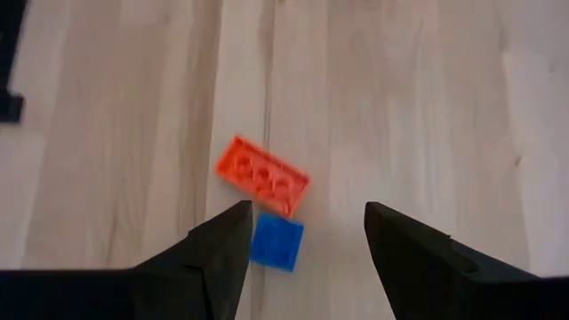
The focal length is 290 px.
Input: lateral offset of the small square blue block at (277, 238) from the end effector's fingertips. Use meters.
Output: Left 0.017 m.
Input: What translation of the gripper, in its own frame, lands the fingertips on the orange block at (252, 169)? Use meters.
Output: Left 0.036 m; down 0.022 m; forward 0.095 m.
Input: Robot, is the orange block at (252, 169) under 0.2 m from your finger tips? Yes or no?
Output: Yes.
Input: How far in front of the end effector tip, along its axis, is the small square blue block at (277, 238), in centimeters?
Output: 6.9 cm.
